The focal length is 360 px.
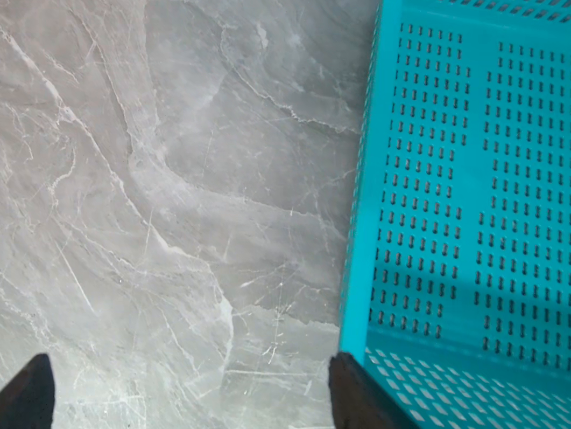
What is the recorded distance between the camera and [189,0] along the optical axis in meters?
0.318

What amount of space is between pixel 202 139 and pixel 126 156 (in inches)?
2.70

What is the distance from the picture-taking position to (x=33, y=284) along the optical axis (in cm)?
27.0

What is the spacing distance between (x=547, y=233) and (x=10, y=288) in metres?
0.451

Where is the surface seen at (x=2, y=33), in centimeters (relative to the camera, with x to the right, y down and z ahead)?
(-26.6, -15.9, 27.4)

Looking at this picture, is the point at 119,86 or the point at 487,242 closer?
the point at 119,86

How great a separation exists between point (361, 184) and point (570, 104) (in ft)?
0.880

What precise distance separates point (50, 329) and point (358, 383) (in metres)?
0.278

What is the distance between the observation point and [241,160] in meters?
0.318

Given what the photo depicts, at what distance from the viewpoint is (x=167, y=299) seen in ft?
0.968

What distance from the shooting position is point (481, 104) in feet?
1.204

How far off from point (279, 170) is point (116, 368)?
203 millimetres

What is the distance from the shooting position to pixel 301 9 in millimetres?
342

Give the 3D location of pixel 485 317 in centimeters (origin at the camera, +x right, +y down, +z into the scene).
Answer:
(15.1, 7.3, 35.3)

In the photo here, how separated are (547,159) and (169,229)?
328 mm

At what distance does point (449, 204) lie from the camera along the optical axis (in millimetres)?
352

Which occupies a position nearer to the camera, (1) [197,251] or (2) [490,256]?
(1) [197,251]

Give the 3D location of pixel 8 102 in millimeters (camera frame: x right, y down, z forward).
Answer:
(-251, -94, 272)

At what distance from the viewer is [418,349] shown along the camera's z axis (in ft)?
1.081

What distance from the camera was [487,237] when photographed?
0.356 m
